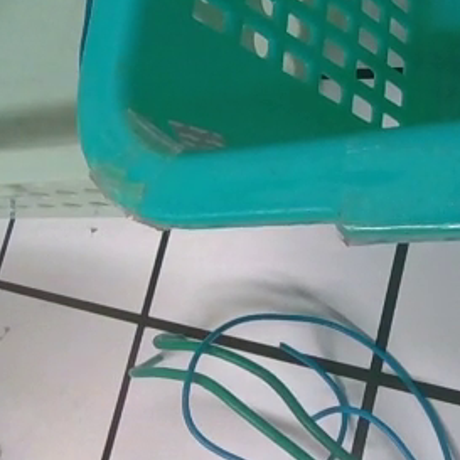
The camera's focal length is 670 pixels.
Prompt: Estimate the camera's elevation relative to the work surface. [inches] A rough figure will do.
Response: 7 inches.

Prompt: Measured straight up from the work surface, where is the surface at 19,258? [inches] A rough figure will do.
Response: 0 inches.

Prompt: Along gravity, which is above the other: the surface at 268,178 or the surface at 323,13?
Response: The surface at 268,178.

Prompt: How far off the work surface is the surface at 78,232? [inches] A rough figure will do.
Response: 0 inches.

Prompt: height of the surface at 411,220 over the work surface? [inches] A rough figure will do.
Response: 4 inches.

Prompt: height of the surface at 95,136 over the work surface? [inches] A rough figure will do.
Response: 4 inches.

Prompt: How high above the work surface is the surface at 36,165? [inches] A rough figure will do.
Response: 3 inches.

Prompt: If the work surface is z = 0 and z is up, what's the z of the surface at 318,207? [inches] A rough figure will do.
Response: 4 inches.

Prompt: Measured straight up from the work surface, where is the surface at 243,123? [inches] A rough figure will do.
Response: 3 inches.

